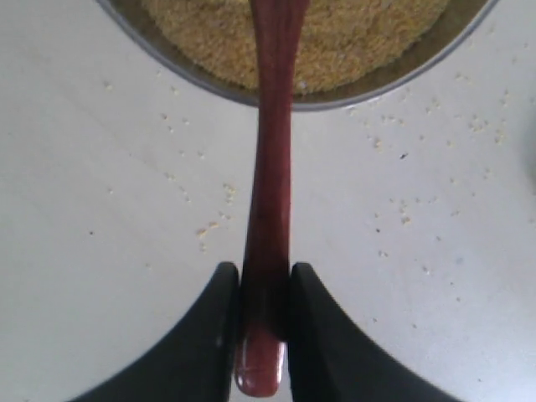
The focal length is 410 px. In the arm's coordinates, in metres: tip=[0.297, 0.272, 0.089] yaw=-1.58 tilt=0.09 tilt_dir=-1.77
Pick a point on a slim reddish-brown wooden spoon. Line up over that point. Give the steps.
Slim reddish-brown wooden spoon: pixel (278, 18)
Going straight down, the gripper lands at: (264, 292)
Offset right in the picture: about 0.002 m
Offset up in the picture: about 0.074 m
Picture right, in the arm's axes = (cos(yaw), sin(yaw)) = (cos(-1.58), sin(-1.58)) = (-0.009, -1.000)
Picture up, in the arm's axes = (-sin(yaw), cos(yaw)) = (1.000, -0.009)
Move = offset right * picture right + offset up * picture up = 0.002 * (-0.009, -1.000) + 0.074 * (1.000, -0.009) = (0.074, -0.003) m
New position = tip + move = (0.297, 0.272) + (0.074, -0.003) = (0.371, 0.269) m
Distance to move = sqrt(0.074^2 + (-0.003)^2) = 0.074 m
Lined up to begin with (within 0.02 m)? 0.074 >= 0.02, so no
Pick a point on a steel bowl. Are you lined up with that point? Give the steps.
Steel bowl: pixel (462, 16)
Going straight down, the gripper lands at: (264, 292)
Offset right in the picture: about 0.064 m
Offset up in the picture: about 0.077 m
Picture right, in the arm's axes = (cos(yaw), sin(yaw)) = (cos(-1.58), sin(-1.58)) = (-0.009, -1.000)
Picture up, in the arm's axes = (-sin(yaw), cos(yaw)) = (1.000, -0.009)
Move = offset right * picture right + offset up * picture up = 0.064 * (-0.009, -1.000) + 0.077 * (1.000, -0.009) = (0.076, -0.065) m
New position = tip + move = (0.297, 0.272) + (0.076, -0.065) = (0.373, 0.207) m
Distance to move = sqrt(0.076^2 + (-0.065)^2) = 0.100 m
Lined up (within 0.02 m)? 0.100 >= 0.02, so no
